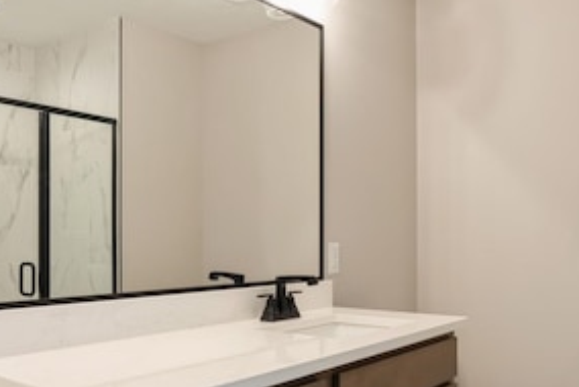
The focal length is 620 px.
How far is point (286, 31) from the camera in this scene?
7.36ft

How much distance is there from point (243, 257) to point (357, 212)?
69 cm

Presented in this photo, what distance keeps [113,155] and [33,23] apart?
1.20 feet

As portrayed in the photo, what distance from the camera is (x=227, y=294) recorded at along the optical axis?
1950 millimetres

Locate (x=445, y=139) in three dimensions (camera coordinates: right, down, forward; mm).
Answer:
(720, -241, 2883)

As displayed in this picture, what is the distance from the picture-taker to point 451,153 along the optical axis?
2.86 meters

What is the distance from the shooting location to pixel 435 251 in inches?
113

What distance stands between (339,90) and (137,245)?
44.9 inches

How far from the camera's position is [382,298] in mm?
2665

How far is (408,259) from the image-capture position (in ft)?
9.36

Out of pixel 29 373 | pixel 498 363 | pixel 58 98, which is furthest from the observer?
pixel 498 363

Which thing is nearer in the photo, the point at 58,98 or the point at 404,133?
the point at 58,98

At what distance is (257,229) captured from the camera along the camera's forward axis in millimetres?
2081

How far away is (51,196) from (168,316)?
0.48 meters

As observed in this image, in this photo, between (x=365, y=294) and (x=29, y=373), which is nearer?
(x=29, y=373)

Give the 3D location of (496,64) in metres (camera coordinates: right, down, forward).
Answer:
(0.91, -0.56, 2.77)

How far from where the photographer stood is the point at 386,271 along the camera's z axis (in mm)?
2695

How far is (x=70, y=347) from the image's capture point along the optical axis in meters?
1.47

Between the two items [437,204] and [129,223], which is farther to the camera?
[437,204]

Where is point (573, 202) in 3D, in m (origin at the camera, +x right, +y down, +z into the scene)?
(1.17, 0.04, 2.55)

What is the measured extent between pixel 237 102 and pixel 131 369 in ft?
3.38

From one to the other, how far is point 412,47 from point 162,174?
1649 mm

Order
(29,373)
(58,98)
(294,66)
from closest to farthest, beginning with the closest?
(29,373), (58,98), (294,66)
